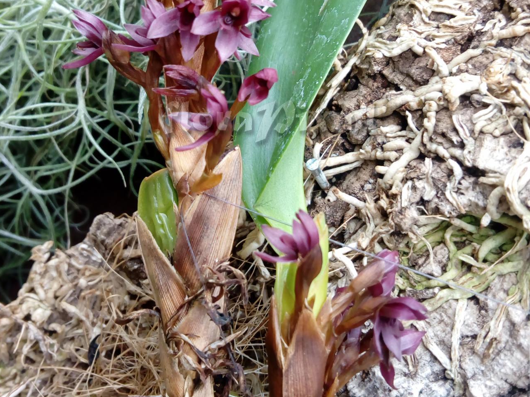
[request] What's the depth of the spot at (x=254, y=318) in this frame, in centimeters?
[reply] 19.1 centimeters, roughly.
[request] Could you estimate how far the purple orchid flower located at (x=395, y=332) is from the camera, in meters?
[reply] The camera is 0.147 meters from the purple orchid flower located at (x=395, y=332).
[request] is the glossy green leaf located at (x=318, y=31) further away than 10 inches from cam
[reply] no
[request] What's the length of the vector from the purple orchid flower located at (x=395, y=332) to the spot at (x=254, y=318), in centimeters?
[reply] About 5.4 centimeters.
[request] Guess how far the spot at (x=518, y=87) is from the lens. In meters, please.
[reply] About 0.171 meters from the camera.
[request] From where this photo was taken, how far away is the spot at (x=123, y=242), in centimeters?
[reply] I'd estimate 21.3 centimeters.
